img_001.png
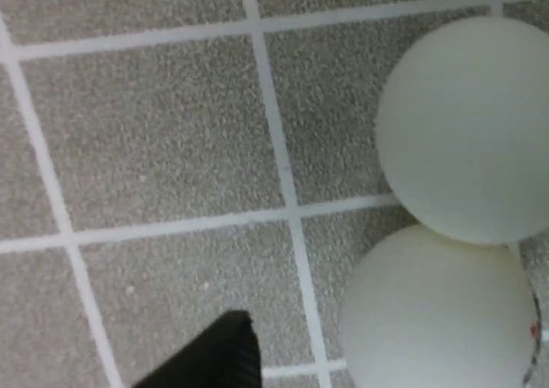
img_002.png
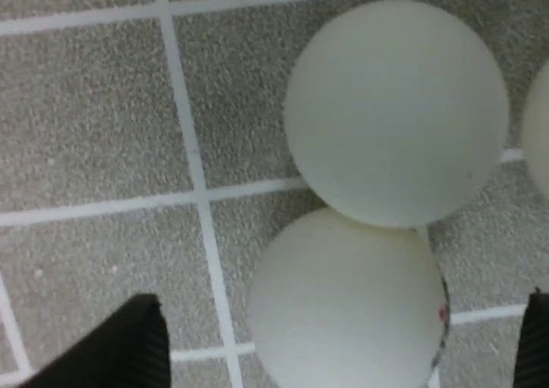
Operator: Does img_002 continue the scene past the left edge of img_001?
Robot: No
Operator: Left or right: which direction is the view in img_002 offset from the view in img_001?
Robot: Right
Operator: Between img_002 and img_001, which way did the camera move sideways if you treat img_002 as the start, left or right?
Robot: Left
